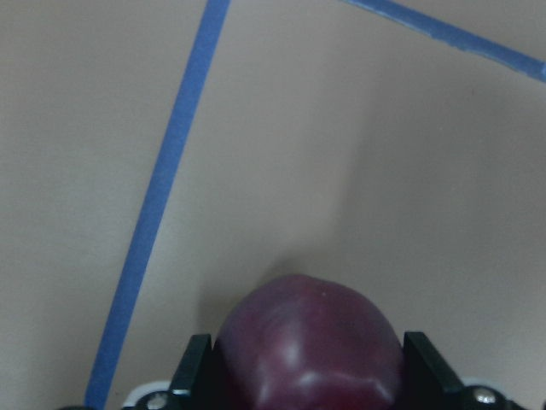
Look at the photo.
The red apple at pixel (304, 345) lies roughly 3.8 cm from the fingertips.
